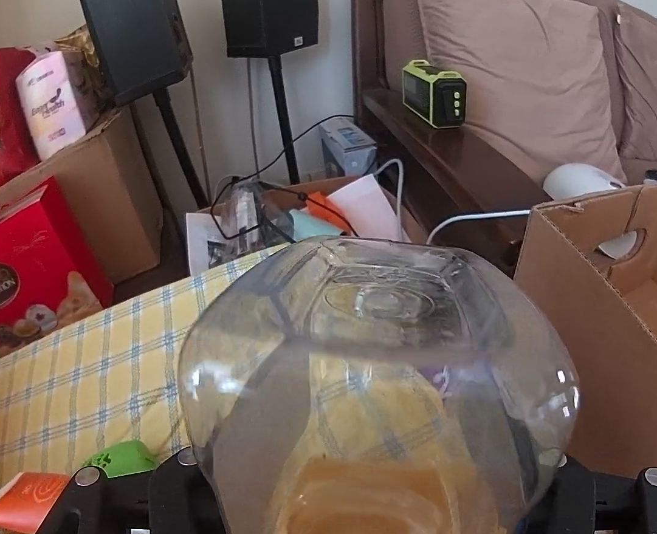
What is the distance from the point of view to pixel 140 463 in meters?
0.16

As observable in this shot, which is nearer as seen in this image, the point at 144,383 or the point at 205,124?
the point at 144,383

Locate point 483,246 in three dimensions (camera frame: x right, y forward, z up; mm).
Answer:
(168, 383, 23)

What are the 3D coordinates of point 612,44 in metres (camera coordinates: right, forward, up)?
(0.770, 0.686, 0.657)

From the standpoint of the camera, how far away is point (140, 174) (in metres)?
0.65

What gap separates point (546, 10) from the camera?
60.2cm

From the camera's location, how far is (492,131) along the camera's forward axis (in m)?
0.62

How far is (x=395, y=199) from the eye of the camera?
24.83 inches

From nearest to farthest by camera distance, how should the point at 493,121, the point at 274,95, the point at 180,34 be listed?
the point at 180,34, the point at 493,121, the point at 274,95

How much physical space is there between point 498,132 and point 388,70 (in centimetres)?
32.2

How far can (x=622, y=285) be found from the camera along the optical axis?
11.80 inches

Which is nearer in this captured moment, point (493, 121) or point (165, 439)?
point (165, 439)

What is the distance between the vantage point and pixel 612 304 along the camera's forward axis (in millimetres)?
152

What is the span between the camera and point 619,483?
0.189ft

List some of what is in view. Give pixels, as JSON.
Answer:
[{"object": "clear plastic jar", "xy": [375, 388]}]

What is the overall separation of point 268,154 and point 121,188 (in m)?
0.46

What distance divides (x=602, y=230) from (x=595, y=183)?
37.3cm

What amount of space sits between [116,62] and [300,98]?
0.48 meters
